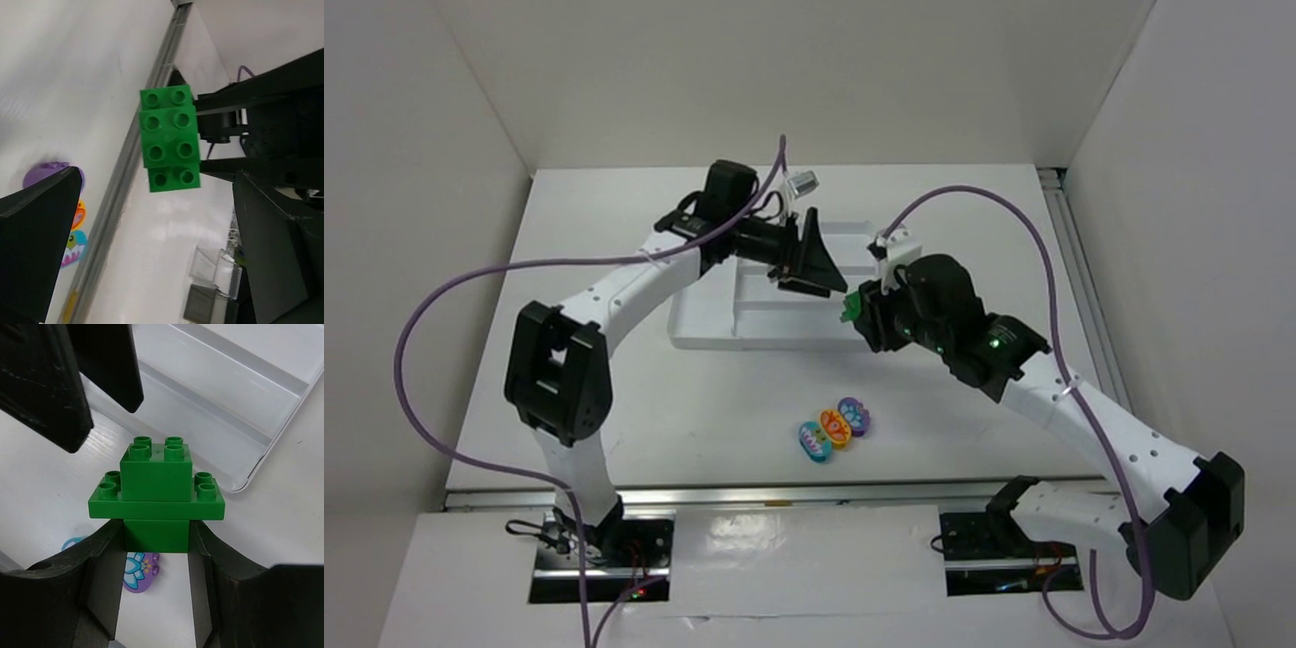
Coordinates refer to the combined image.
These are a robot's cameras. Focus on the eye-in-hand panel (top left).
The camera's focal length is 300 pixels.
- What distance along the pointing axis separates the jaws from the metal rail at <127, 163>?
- 20 cm
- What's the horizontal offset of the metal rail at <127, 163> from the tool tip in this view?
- left: 6 cm
